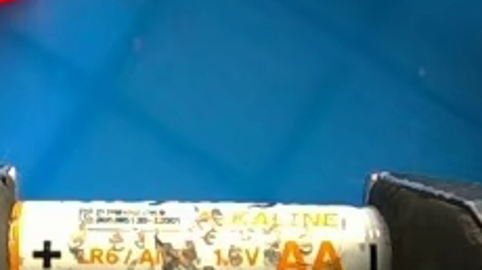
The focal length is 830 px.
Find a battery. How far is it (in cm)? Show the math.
Position in the image: (204, 258)
Edge pixels: (11, 255), (388, 260)
Size in pixels = sqrt((388 - 11)^2 + (260 - 255)^2) = 377 px
True size: about 4.8 cm
Distance = focal length * true size / size in pixels = 830 * 4.8 / 377 = 10.6 cm
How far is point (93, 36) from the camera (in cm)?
11.7
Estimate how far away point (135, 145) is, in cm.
11.6
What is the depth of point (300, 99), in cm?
11.8
